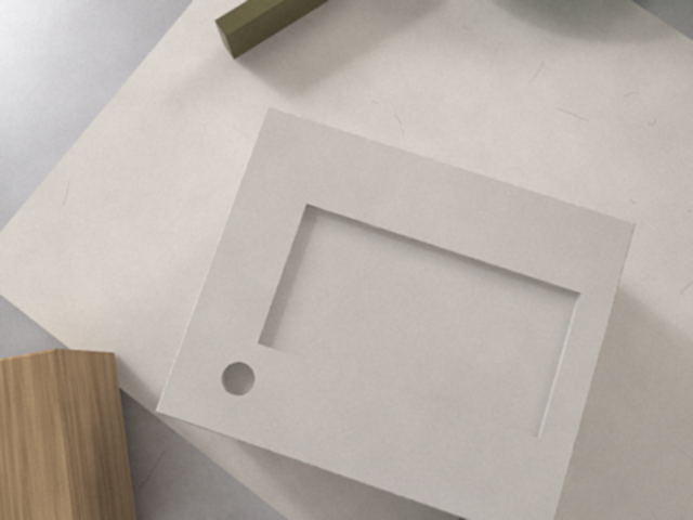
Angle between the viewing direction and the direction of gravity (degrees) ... 9 degrees
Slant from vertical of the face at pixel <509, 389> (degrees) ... 90 degrees
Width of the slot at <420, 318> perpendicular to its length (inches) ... 2in
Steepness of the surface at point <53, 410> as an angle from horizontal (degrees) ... 1 degree
